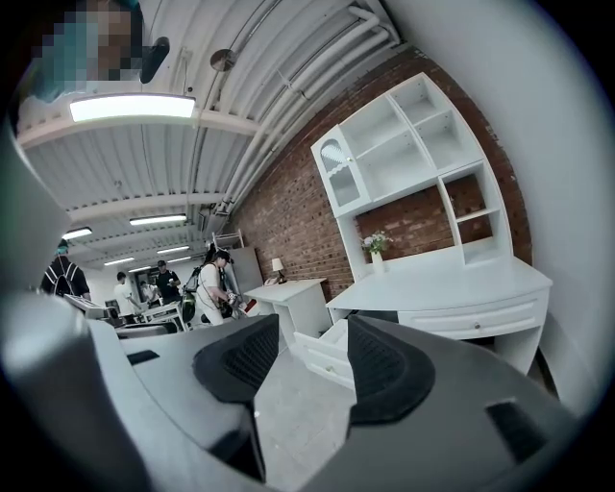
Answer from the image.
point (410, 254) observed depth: 3.3 ft
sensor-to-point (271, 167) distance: 6.8 ft
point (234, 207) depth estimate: 10.6 ft
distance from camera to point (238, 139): 5.7 ft
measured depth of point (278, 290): 5.5 ft
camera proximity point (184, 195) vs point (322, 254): point (322, 254)
